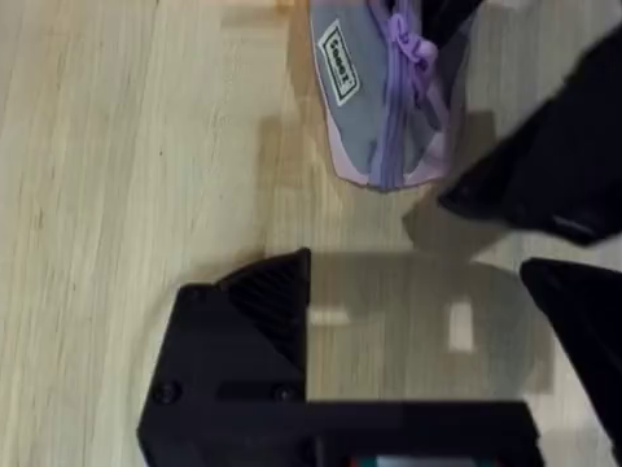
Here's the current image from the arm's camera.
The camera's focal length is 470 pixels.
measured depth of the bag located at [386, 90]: 22.9 cm
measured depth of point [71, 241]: 30.0 cm
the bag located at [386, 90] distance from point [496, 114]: 10.8 cm
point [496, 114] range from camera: 29.9 cm
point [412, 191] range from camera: 29.5 cm
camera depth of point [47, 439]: 28.3 cm
